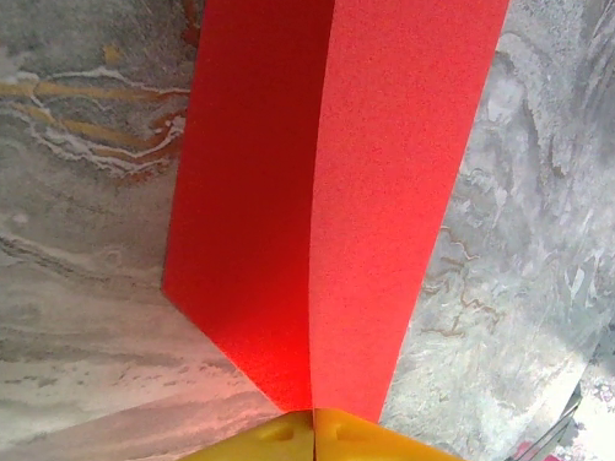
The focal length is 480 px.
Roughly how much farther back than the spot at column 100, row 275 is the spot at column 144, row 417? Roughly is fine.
2 cm
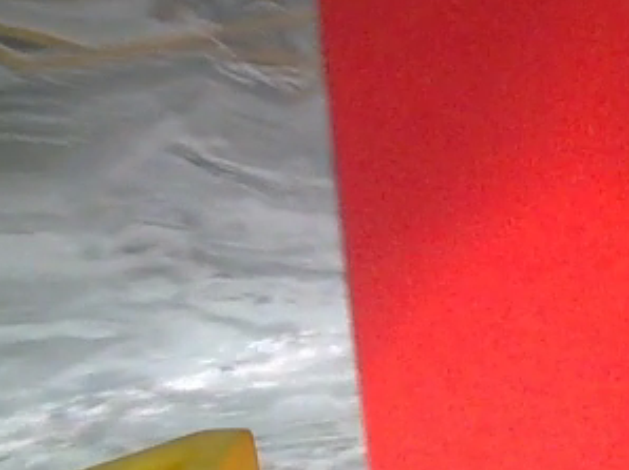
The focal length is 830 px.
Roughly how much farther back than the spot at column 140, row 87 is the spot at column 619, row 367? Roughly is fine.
8 cm
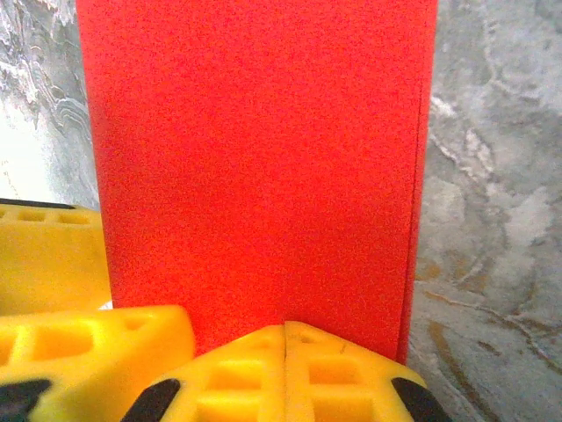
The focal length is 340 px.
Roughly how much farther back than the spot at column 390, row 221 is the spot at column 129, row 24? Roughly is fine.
2 cm
